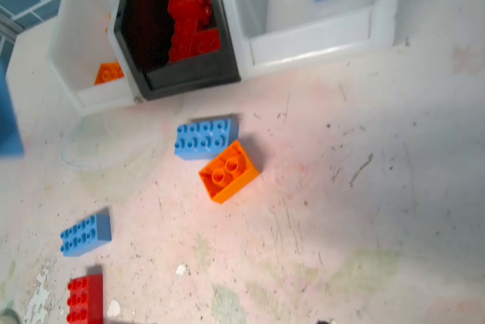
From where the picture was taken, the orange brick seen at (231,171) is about 22.4 cm away.
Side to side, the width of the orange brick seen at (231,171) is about 4.9 cm.
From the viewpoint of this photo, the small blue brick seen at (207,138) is 24.0 cm away.
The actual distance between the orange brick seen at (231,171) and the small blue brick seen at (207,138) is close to 4.3 cm.
